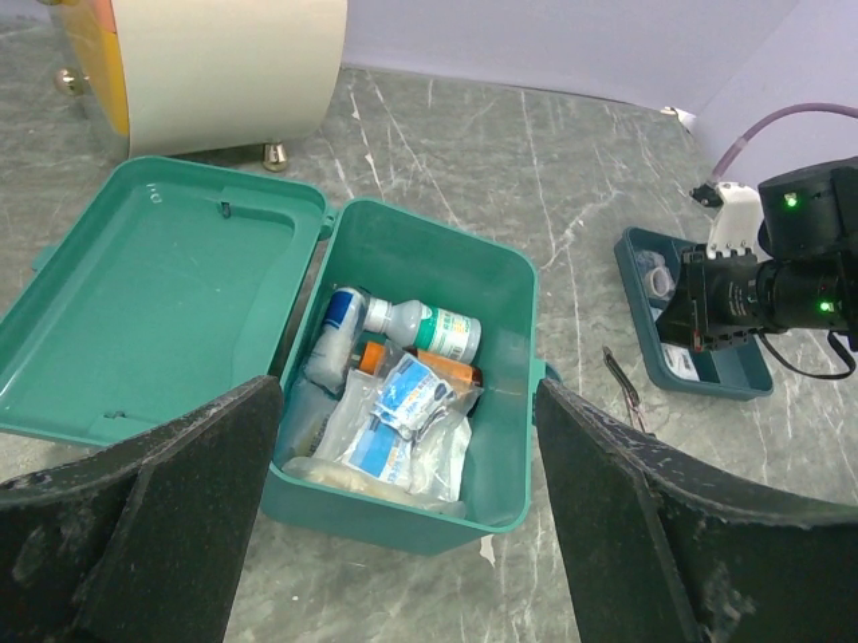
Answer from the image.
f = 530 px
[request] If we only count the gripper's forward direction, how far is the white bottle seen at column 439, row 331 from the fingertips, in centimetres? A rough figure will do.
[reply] Approximately 20 centimetres
